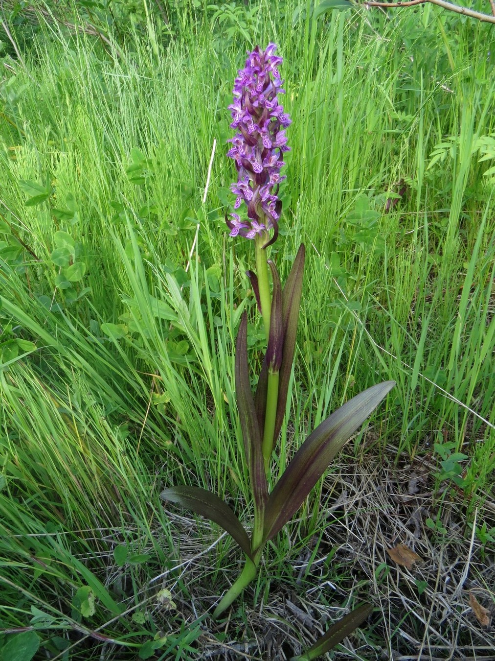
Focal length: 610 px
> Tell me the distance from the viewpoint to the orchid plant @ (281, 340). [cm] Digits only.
38.5
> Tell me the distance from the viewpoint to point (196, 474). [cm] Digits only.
49.9
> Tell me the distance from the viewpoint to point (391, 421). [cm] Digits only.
52.1
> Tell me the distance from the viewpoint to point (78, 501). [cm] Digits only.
46.2
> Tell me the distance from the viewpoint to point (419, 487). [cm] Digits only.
49.5
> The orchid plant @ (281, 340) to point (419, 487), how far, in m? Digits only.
0.201
